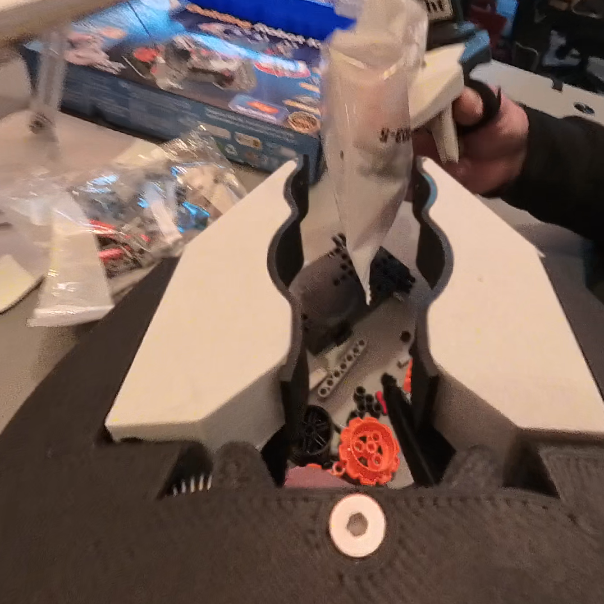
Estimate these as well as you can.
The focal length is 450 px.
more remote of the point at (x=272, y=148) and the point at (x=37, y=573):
The point at (x=272, y=148)
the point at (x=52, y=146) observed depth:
444 millimetres
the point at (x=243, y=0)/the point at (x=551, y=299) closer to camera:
The point at (x=551, y=299)
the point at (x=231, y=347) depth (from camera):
79 millimetres
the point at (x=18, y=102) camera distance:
493 millimetres
